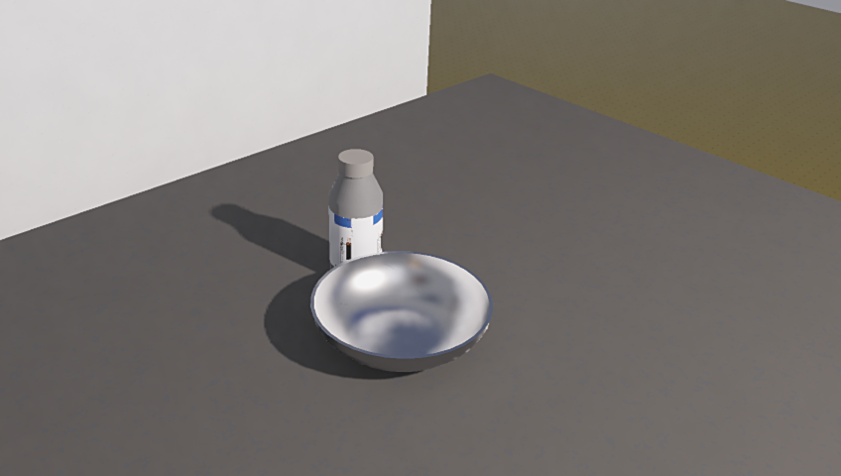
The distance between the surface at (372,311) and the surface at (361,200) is 9.7cm.
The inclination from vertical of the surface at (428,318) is 89°.
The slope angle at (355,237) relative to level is 90°.
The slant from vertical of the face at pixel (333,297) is 39°.
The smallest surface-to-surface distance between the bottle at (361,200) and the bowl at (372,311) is 0.9cm.
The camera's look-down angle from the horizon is 31°.
